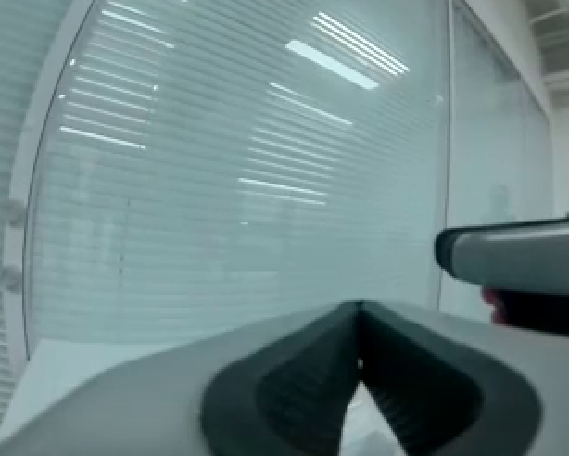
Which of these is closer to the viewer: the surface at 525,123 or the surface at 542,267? surface at 542,267
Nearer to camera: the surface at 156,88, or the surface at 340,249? surface at 156,88
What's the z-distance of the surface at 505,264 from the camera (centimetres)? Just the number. 9.9
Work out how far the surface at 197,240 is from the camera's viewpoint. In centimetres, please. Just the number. 62.6
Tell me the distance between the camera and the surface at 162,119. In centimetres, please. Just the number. 55.0
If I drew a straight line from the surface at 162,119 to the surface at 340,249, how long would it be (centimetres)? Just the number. 57.3
